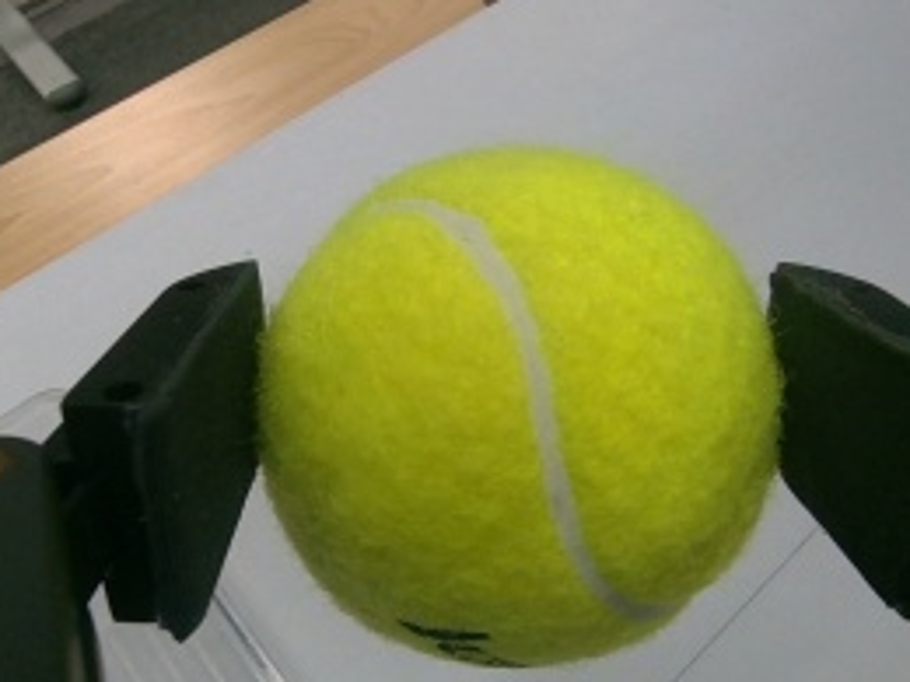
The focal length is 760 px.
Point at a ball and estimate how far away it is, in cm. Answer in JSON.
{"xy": [519, 407], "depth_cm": 6.4}
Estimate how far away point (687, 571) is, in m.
0.074
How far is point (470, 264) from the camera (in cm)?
6.7
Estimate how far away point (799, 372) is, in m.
0.091
